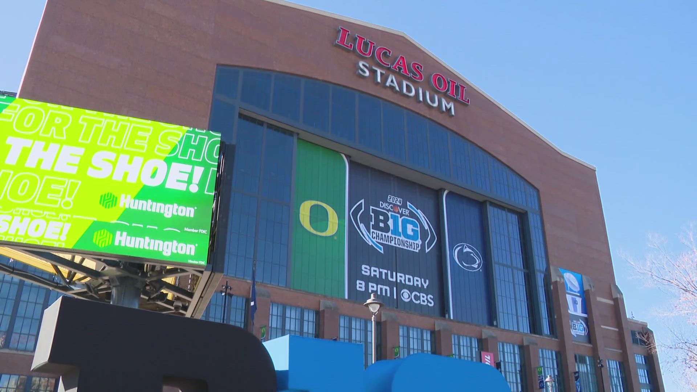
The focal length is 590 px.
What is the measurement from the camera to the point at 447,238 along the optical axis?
53.9 m

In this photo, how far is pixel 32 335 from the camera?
1217 inches

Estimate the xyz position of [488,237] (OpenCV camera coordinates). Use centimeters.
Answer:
(1359, 408, 5738)

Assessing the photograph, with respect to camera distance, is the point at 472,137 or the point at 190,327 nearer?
the point at 190,327

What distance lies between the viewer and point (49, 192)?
13656 mm

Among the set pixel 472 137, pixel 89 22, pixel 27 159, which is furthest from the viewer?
pixel 472 137

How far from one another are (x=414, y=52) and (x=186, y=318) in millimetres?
50510

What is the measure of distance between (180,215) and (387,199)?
37.5 meters

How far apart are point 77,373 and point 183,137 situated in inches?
306

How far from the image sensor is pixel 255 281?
39.3 metres

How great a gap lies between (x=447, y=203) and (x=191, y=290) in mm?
39044

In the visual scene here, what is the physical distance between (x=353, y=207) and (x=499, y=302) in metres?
18.1

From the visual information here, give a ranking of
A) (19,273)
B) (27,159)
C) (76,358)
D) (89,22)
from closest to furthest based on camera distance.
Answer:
(76,358)
(27,159)
(19,273)
(89,22)

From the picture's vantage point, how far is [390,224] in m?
50.2

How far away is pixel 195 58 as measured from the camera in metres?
41.5

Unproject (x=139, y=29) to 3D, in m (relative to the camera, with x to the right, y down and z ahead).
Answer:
(-14.01, -11.16, 39.50)

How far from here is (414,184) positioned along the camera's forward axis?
54.6 meters

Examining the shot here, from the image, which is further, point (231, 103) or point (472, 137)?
point (472, 137)

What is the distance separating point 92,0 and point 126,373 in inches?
1406

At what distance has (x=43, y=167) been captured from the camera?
45.1 ft

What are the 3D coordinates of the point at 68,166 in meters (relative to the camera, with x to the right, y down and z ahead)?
(-6.64, -0.71, 13.97)

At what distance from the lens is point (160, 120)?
38031 mm

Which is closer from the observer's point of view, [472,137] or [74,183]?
[74,183]
